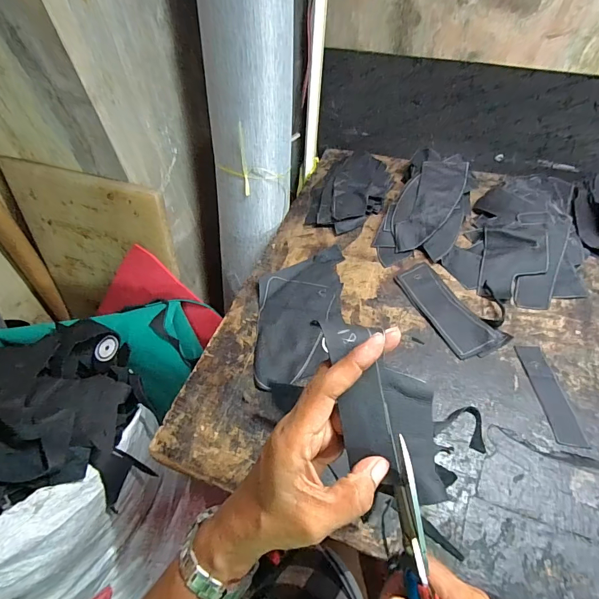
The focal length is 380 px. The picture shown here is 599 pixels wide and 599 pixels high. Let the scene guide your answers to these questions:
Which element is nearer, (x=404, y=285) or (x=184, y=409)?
(x=184, y=409)

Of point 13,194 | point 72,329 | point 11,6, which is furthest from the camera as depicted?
point 13,194

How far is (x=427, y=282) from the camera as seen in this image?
53.0cm

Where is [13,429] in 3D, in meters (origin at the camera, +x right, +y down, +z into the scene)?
(-0.349, 0.159, 0.469)

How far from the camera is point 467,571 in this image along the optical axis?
1.108ft

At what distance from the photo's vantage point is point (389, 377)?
0.240 metres

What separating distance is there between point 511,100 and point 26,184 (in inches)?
32.06

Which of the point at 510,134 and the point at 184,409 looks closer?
the point at 184,409

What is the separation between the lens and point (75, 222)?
2.115 feet

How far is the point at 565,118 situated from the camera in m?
0.618

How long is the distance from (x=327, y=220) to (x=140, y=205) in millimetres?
279

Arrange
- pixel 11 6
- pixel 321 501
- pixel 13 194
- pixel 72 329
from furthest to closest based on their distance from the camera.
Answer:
pixel 13 194, pixel 72 329, pixel 11 6, pixel 321 501

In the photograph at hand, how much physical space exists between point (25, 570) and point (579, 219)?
0.860m

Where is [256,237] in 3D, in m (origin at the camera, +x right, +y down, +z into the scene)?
(-0.072, -0.104, 0.641)

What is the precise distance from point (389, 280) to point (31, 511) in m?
0.519

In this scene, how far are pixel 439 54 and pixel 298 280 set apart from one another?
44.5cm

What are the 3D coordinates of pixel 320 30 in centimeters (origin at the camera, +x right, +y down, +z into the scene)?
(3.2, -40.6, 57.9)

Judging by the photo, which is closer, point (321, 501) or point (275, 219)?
point (321, 501)

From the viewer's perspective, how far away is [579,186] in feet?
2.029

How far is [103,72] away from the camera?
474 millimetres

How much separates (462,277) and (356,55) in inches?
17.49

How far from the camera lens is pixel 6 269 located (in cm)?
74.1

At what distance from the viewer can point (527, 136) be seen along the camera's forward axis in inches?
25.86
